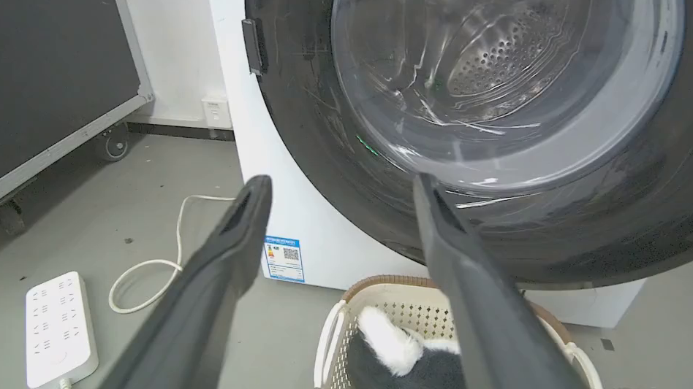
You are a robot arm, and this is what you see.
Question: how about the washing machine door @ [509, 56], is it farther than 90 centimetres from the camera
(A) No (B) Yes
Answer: A

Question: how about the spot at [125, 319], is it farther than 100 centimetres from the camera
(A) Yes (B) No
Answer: B

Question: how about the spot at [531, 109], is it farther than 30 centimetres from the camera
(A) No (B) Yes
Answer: B

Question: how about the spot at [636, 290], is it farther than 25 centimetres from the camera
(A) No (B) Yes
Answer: B

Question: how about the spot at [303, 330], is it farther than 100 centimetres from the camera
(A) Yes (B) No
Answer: B

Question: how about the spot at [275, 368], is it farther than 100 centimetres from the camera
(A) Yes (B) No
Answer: B

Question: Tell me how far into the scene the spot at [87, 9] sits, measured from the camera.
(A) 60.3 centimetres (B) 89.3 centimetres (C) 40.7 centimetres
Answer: B

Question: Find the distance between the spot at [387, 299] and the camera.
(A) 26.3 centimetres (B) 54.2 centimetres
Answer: B

